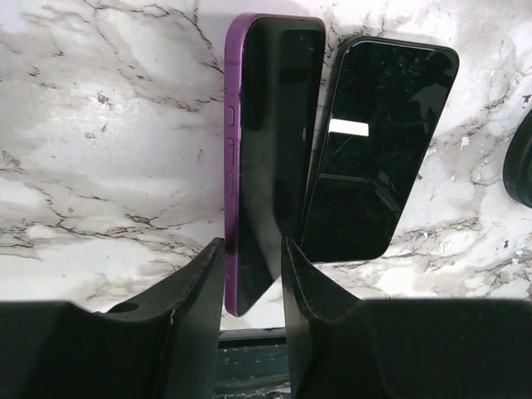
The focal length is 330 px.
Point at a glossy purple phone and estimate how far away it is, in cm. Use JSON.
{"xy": [266, 124], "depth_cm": 15.0}
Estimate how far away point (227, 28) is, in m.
0.151
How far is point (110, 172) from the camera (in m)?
0.172
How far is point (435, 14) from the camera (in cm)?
17.0
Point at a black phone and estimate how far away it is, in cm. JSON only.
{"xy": [378, 150], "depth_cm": 19.5}
